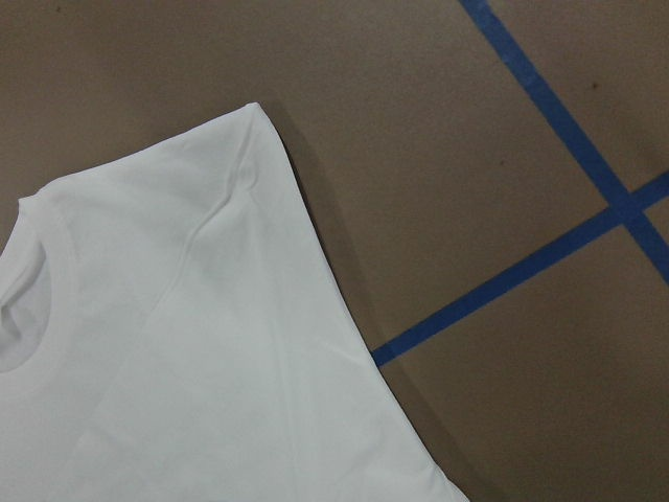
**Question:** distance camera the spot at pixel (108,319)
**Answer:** 342 mm

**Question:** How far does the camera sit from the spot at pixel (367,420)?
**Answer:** 274 mm

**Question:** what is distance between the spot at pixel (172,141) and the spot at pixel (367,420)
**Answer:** 212 mm

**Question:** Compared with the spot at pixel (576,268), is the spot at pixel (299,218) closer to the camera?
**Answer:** No

